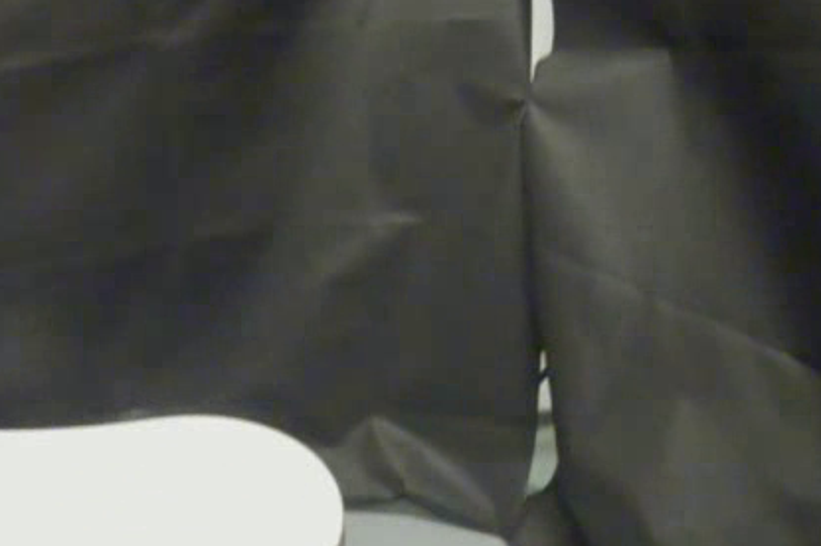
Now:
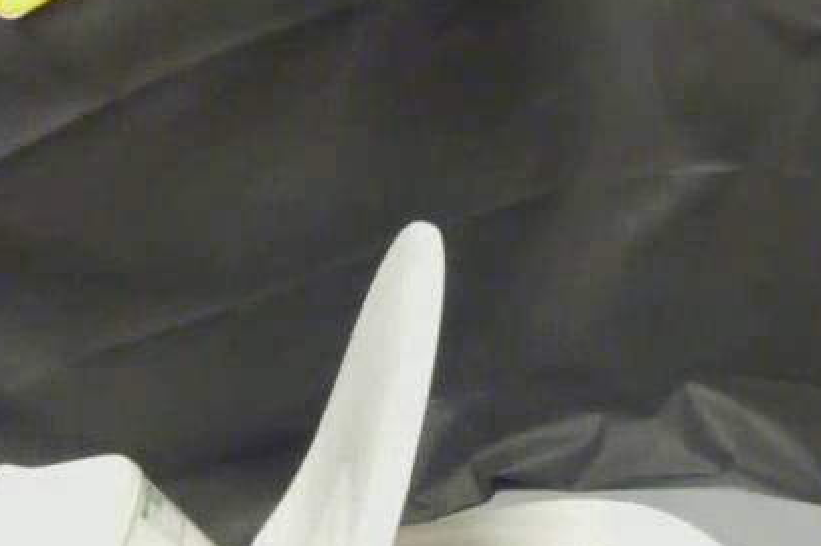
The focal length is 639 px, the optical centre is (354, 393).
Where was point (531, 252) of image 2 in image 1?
[228, 273]
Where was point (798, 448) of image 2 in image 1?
[468, 481]
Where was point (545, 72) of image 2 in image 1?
[271, 121]
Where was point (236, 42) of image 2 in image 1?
[44, 61]
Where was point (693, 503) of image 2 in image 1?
[363, 522]
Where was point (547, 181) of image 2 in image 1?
[252, 213]
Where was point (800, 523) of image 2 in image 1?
[464, 544]
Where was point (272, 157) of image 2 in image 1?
[39, 159]
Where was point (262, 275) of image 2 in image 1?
[5, 261]
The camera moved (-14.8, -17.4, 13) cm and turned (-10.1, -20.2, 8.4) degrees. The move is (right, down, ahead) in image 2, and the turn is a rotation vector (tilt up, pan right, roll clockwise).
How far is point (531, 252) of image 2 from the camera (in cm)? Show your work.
Same point in image 1: (228, 273)
Lens distortion: too large to triangulate
Depth ≈ 88.3 cm
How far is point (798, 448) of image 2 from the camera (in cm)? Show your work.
Same point in image 1: (468, 481)
Lens distortion: too large to triangulate
Depth ≈ 89.0 cm
